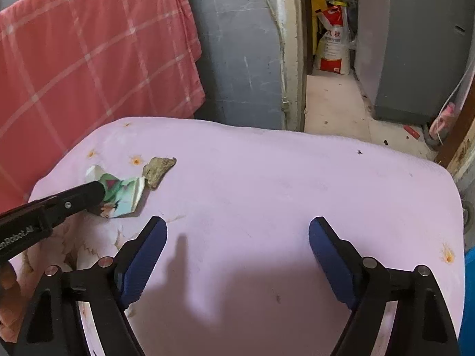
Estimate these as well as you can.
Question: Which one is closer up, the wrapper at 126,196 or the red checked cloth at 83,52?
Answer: The wrapper.

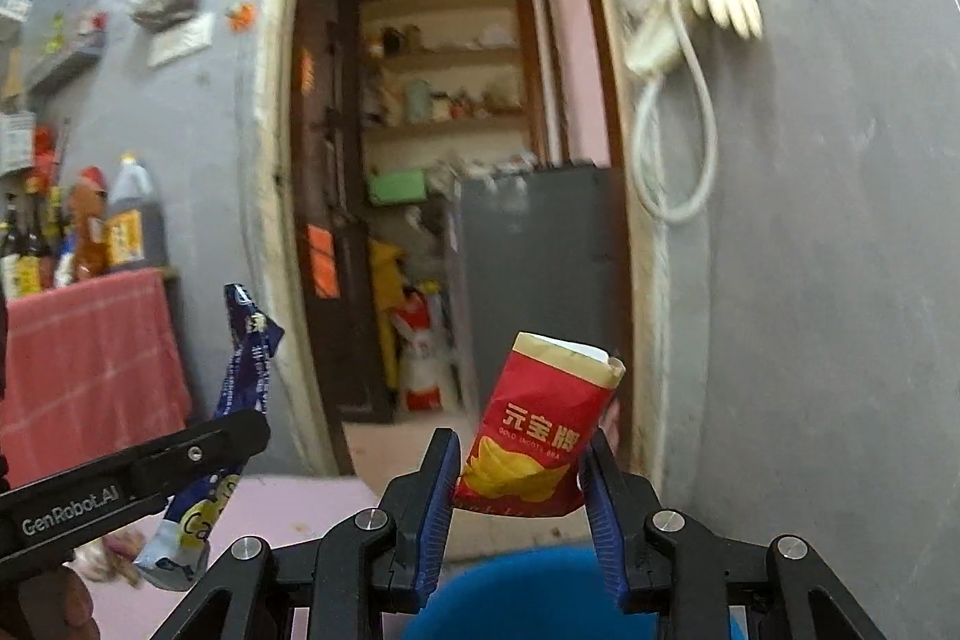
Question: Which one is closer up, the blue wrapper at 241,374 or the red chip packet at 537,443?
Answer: The red chip packet.

